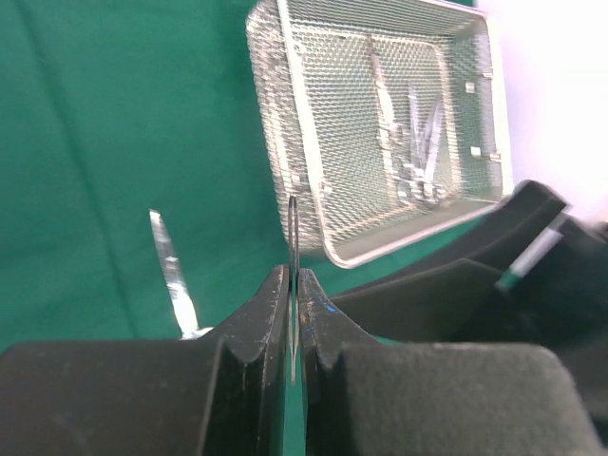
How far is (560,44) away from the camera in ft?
1.636

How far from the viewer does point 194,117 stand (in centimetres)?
31.0

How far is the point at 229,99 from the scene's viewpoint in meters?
0.329

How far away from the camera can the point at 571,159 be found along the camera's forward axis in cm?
53.1

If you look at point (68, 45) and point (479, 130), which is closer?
point (68, 45)

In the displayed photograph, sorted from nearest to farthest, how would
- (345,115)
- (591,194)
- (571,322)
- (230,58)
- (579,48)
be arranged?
1. (571,322)
2. (230,58)
3. (345,115)
4. (579,48)
5. (591,194)

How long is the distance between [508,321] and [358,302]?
0.071 meters

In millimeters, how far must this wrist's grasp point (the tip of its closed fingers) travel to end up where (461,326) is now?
103

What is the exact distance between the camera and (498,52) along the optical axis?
0.491 meters

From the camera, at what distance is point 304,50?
37.9 centimetres

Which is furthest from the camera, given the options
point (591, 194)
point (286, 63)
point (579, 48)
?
point (591, 194)

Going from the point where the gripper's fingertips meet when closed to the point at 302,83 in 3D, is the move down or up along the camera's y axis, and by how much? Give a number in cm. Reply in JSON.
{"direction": "up", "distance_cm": 13.4}

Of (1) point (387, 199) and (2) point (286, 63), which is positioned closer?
(2) point (286, 63)

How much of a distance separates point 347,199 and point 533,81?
361 millimetres

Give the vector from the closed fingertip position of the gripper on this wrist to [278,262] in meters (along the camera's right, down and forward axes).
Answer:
(-0.016, 0.012, 0.214)

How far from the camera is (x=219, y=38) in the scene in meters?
0.323

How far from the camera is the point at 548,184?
1.845 ft

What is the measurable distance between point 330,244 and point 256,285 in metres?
0.085

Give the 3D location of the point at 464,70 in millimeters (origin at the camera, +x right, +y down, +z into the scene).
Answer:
(234, -224, 515)

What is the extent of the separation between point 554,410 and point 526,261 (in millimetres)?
169

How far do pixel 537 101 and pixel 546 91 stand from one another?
0.054ft

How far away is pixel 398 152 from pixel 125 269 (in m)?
0.344

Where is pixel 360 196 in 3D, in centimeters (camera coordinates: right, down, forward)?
(7.3, -4.0, 42.8)

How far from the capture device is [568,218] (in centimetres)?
16.8

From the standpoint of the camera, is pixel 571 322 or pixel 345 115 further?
pixel 345 115

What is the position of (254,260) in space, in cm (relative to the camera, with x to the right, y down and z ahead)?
(-3.9, 2.7, 34.6)

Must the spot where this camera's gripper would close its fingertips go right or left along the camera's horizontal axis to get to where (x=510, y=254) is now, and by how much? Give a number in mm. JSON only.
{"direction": "right", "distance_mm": 100}
